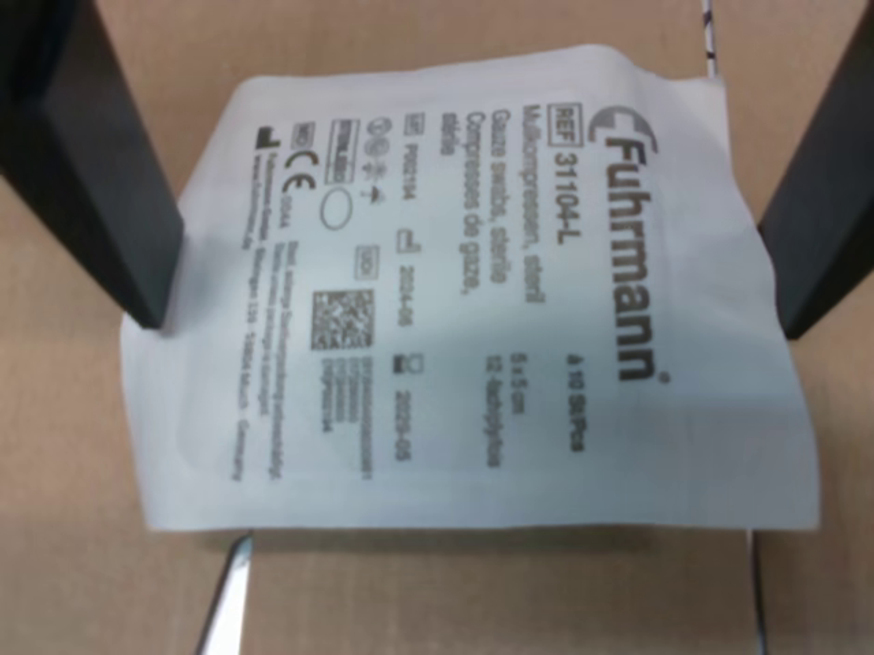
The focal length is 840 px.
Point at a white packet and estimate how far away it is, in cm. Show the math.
Position in the image: (474, 296)
Edges: (175, 288), (773, 287)
Size in pixels = √((773 - 175)² + (288 - 287)²) = 598 px
True size ≈ 8.1 cm
Distance = focal length · true size / size in pixels = 840 · 8.1 / 598 = 11.4 cm
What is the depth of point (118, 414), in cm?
13.8
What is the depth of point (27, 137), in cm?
8.4
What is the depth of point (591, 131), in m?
0.12
